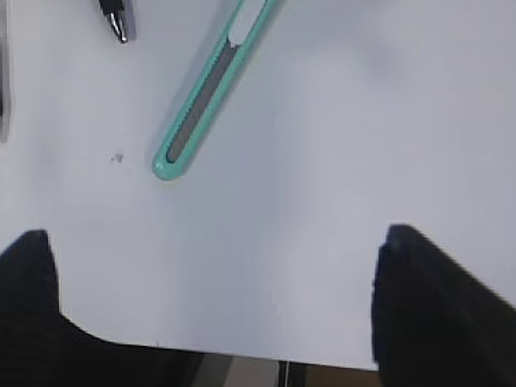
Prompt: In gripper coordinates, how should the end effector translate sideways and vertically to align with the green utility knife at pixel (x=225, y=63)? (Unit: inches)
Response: right: 0.4 and down: 1.8

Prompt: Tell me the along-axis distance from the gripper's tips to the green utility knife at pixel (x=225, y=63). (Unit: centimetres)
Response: 21.1

